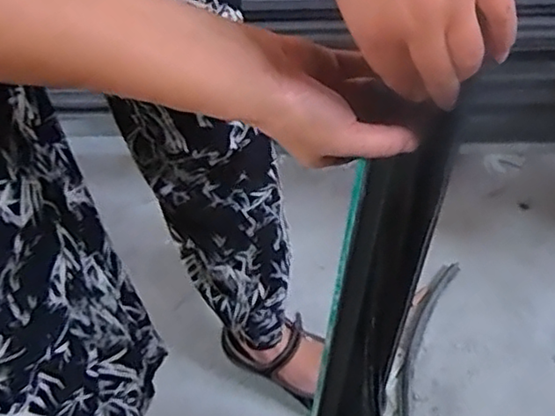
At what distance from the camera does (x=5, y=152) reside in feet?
1.652

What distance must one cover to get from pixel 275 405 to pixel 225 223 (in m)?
0.328

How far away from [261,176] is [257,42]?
361 millimetres

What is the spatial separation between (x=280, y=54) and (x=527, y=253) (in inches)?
30.32

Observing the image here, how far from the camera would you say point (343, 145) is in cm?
38.7

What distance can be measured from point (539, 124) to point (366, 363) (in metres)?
0.468

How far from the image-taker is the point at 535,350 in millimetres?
893

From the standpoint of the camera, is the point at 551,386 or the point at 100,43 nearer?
the point at 100,43

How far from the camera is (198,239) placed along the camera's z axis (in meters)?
0.757

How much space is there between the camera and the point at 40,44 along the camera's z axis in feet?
1.075

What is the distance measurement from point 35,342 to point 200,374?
430 millimetres

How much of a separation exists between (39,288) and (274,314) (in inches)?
13.68

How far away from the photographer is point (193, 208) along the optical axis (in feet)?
2.357

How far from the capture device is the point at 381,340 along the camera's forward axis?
553 millimetres

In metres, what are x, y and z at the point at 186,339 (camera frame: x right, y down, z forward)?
(-0.133, 0.197, 1.041)

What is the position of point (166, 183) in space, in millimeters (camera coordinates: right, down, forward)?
(-116, -31, 709)

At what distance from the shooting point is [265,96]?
14.18 inches

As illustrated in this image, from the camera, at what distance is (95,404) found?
26.96 inches

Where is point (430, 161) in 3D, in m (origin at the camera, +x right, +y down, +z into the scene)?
(0.107, -0.033, 0.421)
